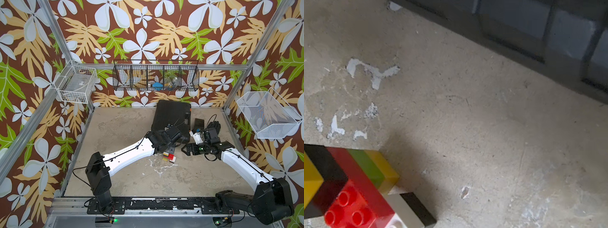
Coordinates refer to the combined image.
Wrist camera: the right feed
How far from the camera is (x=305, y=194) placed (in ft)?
0.528

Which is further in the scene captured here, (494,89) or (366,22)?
(366,22)

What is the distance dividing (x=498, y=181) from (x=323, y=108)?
0.615 feet

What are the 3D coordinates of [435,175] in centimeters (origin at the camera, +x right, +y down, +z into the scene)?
(-1.6, 4.7, 22.3)

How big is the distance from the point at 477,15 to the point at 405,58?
4.44 inches

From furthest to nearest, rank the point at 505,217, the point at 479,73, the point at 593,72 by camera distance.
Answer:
1. the point at 479,73
2. the point at 505,217
3. the point at 593,72

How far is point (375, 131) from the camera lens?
0.254m

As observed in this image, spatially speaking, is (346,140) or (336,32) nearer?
(346,140)

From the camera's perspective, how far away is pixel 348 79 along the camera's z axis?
275mm

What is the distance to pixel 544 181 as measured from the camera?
19.0 centimetres

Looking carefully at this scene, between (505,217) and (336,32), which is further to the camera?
(336,32)

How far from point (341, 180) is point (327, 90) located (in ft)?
0.437

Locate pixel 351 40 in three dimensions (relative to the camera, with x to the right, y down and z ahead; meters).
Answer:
(-0.101, -0.065, 0.281)

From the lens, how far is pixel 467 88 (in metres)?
0.224

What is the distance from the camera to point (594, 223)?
0.174 metres

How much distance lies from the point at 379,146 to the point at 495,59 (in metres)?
0.121

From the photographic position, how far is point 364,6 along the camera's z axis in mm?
281

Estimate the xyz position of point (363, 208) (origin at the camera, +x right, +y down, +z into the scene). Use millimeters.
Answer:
(-58, 56, 176)

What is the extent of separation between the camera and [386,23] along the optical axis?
26.7 cm

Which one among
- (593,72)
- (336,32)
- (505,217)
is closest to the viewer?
(593,72)

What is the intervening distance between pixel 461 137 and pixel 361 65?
12.1 centimetres

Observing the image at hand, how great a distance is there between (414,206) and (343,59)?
0.155 metres

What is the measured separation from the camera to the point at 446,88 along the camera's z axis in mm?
232
